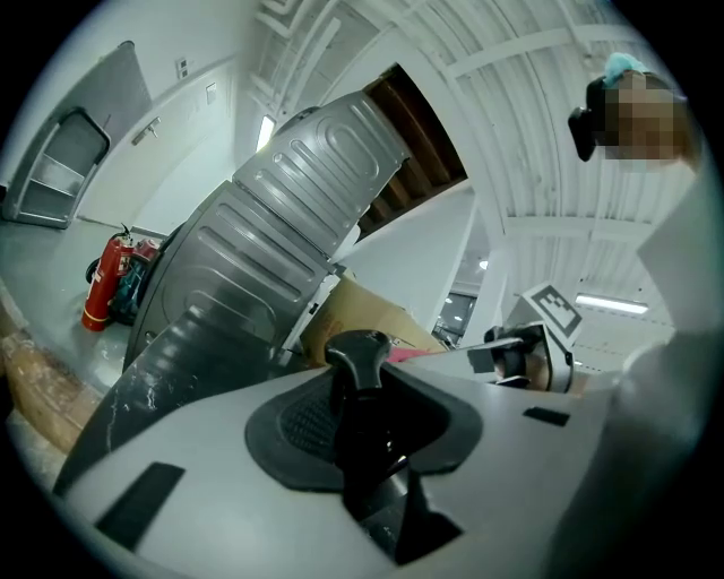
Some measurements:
Operator: What's the distance to the surface at (507, 214) from the camera position (cm)? Answer in a sentence.
Robot: The surface at (507, 214) is at a depth of 145.3 cm.
Operator: Which of these is closer to the viewer: the surface at (337, 302) or the surface at (494, 258)? Answer in a sentence.
Robot: Looking at the surface at (337, 302) and the surface at (494, 258), the camera sits closer to the surface at (337, 302).
Operator: I'd like the distance from the camera to the surface at (226, 269). Measure in cm. Answer in a sentence.
Robot: The camera sees the surface at (226, 269) at a depth of 46.1 cm.
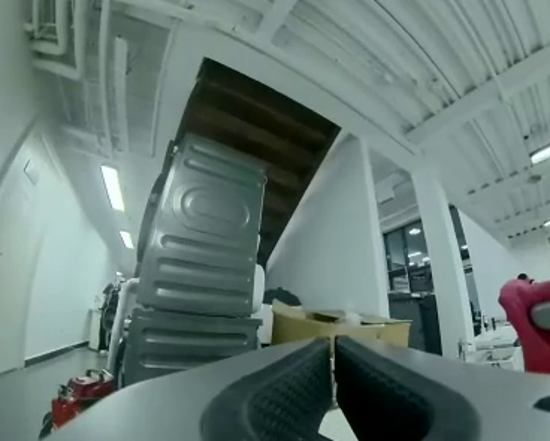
Operator: What's the distance to the surface at (489, 174) from the camera position (cm)? Answer in a sentence.
Robot: The surface at (489, 174) is at a depth of 225.2 cm.
Operator: Which of these is closer to the viewer: the surface at (345, 50) or the surface at (190, 121)? Answer in a sentence.
Robot: Looking at the surface at (345, 50) and the surface at (190, 121), the camera sits closer to the surface at (345, 50).
Operator: I'd like the distance from the camera to the surface at (334, 257). Measure in cm. Answer in a sentence.
Robot: The camera sees the surface at (334, 257) at a depth of 177.1 cm.
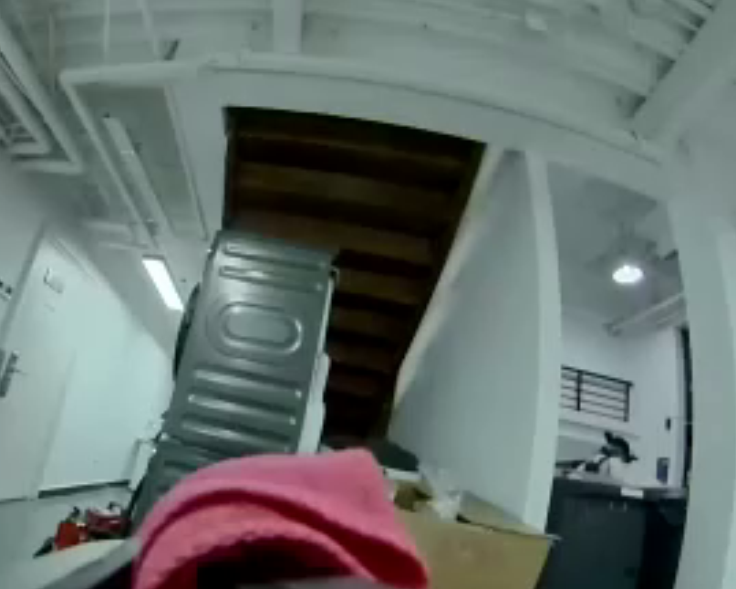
Operator: What's the distance to the surface at (463, 163) from the camera position (cm)? Answer in a sentence.
Robot: The surface at (463, 163) is at a depth of 219.8 cm.
Operator: Which of these is closer to the viewer: the surface at (543, 294) or the surface at (406, 332)? Answer in a sentence.
Robot: Looking at the surface at (543, 294) and the surface at (406, 332), the camera sits closer to the surface at (543, 294).
Operator: I'd like the distance from the camera to the surface at (77, 110). Measure in cm. Answer in a sentence.
Robot: The camera sees the surface at (77, 110) at a depth of 159.2 cm.
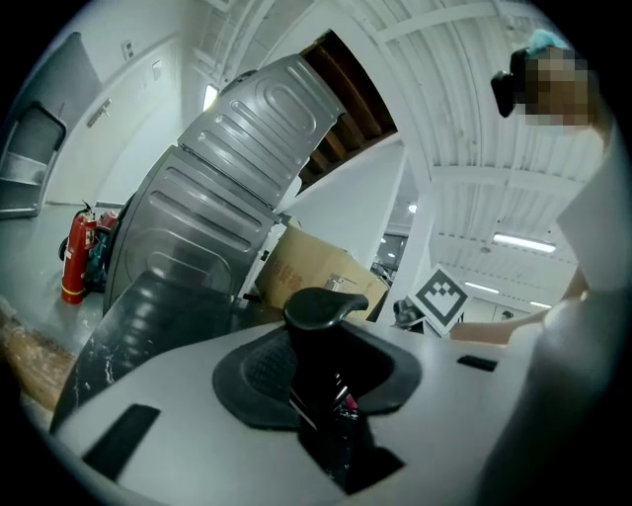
Operator: What's the distance to the surface at (342, 258) from the camera position (cm)? Answer in a sentence.
Robot: The surface at (342, 258) is at a depth of 58.8 cm.
Operator: Which of these is closer to the viewer: the surface at (414, 269) or the surface at (441, 312)? Answer in a sentence.
Robot: Looking at the surface at (414, 269) and the surface at (441, 312), the camera sits closer to the surface at (441, 312).
Operator: I'd like the distance from the camera to the surface at (217, 258). Measure in cm. Answer in a sentence.
Robot: The camera sees the surface at (217, 258) at a depth of 50.3 cm.
